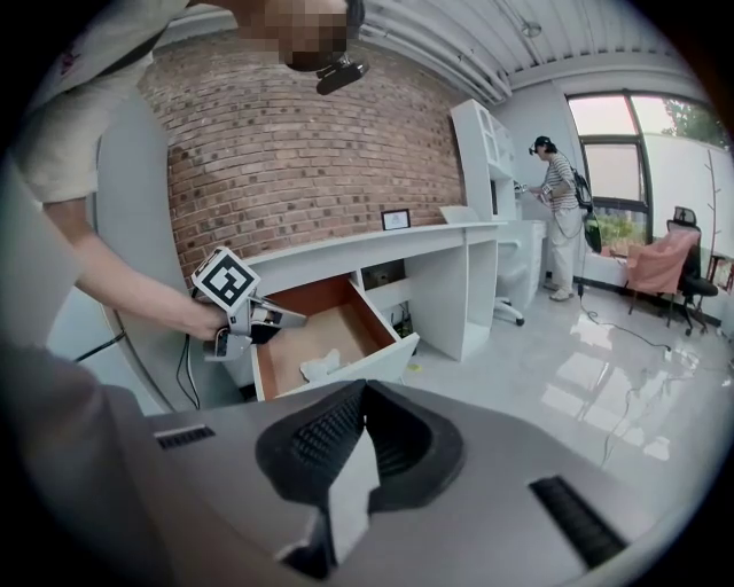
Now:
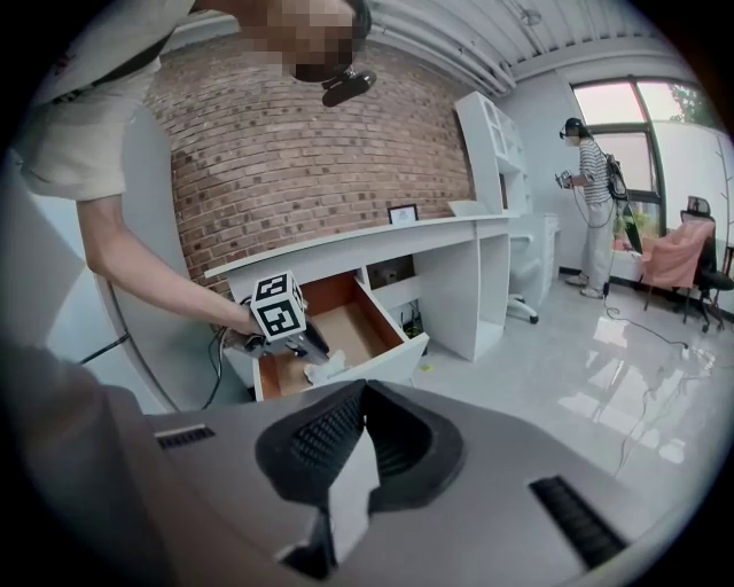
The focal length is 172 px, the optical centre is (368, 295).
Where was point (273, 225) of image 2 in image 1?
[268, 225]
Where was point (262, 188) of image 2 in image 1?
[257, 188]
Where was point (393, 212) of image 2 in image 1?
[387, 216]
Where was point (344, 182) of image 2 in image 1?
[339, 185]
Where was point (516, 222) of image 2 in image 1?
[505, 229]
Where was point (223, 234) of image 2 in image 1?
[217, 232]
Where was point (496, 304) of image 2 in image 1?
[483, 306]
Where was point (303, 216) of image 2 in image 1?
[298, 216]
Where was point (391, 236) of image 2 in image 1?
[384, 241]
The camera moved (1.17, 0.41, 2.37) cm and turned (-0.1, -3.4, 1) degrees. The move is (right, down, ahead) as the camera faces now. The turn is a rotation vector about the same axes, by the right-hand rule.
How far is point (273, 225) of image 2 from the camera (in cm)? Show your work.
Same point in image 1: (268, 225)
Lens distortion: too large to triangulate
Depth ≈ 76.8 cm
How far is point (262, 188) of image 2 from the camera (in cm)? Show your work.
Same point in image 1: (257, 188)
Lens distortion: too large to triangulate
Depth ≈ 69.6 cm
